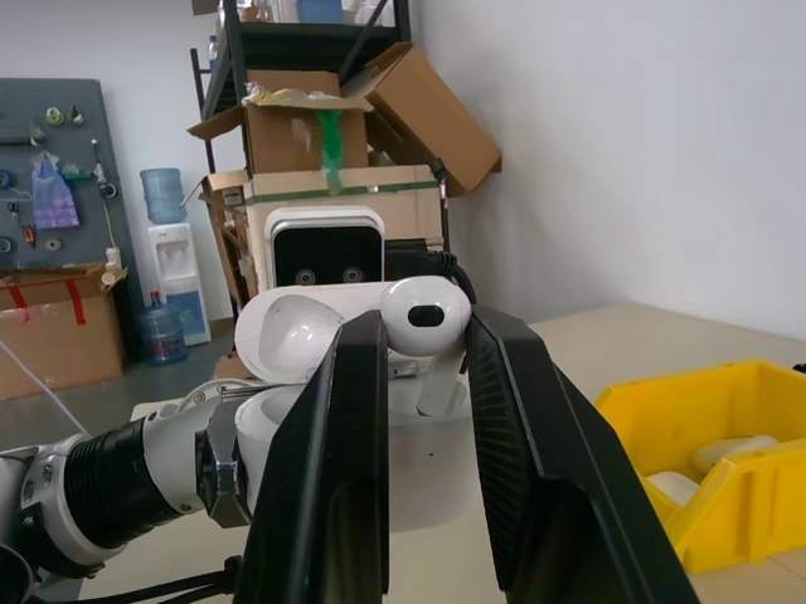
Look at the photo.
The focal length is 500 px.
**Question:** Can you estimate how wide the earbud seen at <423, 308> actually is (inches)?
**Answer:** 0.7 in.

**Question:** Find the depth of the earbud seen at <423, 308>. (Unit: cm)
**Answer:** 9.5 cm.

